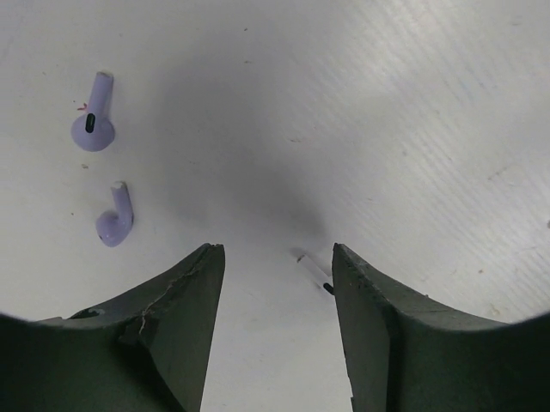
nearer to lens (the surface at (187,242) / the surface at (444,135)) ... The surface at (444,135)
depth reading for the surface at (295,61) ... 125 millimeters
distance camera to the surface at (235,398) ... 228 millimeters
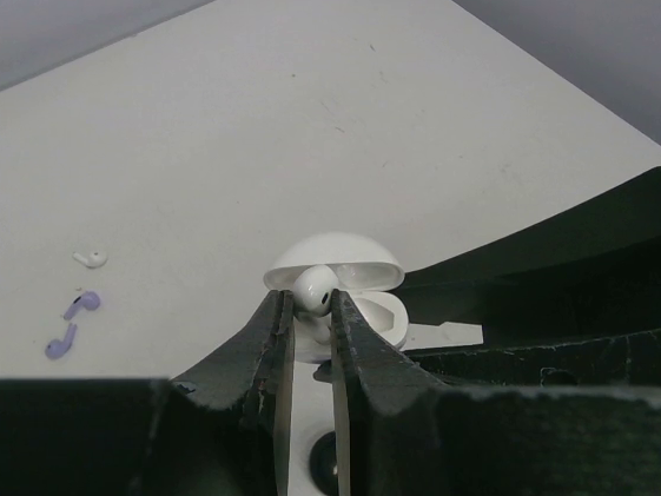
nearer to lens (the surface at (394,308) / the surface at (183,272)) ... The surface at (394,308)
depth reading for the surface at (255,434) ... 61 millimeters
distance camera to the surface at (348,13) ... 633 millimeters
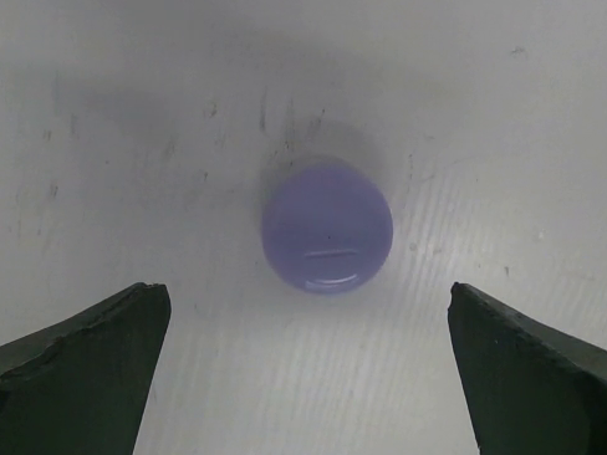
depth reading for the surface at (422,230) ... 196 millimeters
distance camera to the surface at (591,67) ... 185 millimeters
